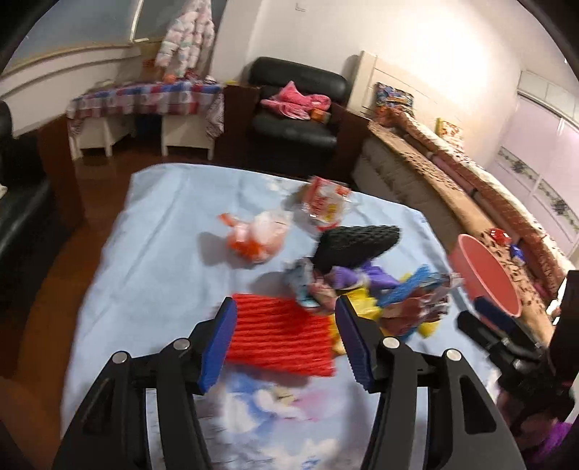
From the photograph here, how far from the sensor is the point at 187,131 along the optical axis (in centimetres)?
124.8

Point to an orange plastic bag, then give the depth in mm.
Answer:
[257, 239], 217 mm

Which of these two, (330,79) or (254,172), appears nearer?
(254,172)

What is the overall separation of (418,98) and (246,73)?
5.251ft

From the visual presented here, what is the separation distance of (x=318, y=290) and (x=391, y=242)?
106 mm

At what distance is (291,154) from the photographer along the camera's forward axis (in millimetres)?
1349

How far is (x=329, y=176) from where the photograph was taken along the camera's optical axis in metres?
1.474

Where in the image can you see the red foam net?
(282, 333)

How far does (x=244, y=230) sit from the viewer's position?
0.718 feet

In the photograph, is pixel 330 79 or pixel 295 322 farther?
pixel 330 79

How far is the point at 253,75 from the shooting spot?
1.373 meters

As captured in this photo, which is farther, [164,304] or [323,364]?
[164,304]

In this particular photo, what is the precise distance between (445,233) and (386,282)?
65.5 centimetres

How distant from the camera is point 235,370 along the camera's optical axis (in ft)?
0.504

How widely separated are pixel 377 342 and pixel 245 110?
4.549 feet

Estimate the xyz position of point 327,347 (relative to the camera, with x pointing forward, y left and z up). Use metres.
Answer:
(0.161, -0.031, -0.081)

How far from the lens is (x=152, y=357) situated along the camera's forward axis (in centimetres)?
6.7

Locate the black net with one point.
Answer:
(354, 246)

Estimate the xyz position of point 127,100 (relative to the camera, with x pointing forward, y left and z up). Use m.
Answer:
(0.945, 1.068, 0.964)

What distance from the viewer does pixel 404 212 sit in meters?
0.404
